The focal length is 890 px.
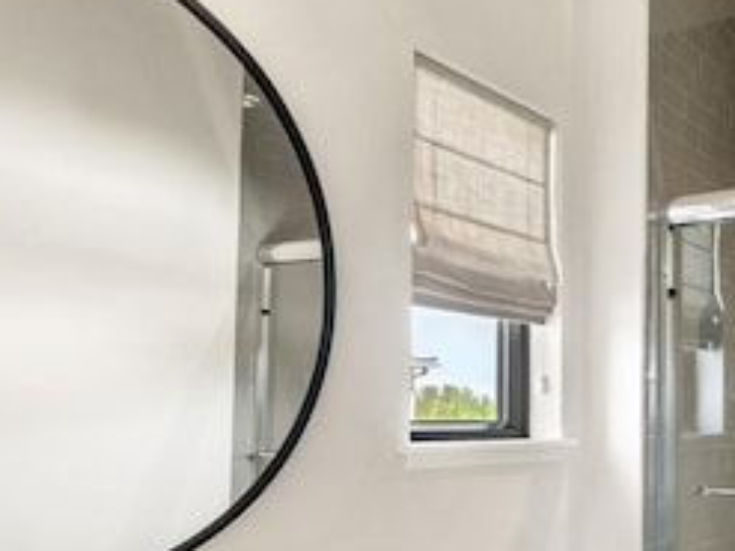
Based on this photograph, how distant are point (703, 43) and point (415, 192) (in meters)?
1.33

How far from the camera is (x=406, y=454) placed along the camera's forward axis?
183 cm

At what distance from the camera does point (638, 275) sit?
2.32 meters

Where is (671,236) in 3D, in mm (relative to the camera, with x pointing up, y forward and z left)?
(110, 2384, -844)

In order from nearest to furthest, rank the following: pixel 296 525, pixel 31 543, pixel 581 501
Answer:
pixel 31 543
pixel 296 525
pixel 581 501

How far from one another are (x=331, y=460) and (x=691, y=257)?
126 centimetres

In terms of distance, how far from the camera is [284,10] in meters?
1.76

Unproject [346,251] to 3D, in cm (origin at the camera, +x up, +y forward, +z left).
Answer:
(4, 179, 3)

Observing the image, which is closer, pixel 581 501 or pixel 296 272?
pixel 296 272

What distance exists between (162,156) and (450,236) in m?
0.70

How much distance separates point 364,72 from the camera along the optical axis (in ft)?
6.16

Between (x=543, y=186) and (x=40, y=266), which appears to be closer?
(x=40, y=266)

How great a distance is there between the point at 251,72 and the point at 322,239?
31 centimetres

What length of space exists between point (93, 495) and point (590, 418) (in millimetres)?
1391

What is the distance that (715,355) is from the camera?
2399 millimetres

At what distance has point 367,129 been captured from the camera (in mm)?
1865

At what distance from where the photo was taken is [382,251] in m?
1.86

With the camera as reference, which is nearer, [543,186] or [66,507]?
[66,507]

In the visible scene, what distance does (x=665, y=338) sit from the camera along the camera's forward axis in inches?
91.4

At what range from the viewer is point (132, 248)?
149 cm

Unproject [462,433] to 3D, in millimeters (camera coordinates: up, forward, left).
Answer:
(-387, 2136, -238)

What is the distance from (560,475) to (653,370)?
384 millimetres

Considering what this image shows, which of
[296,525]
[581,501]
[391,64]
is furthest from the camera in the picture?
[581,501]
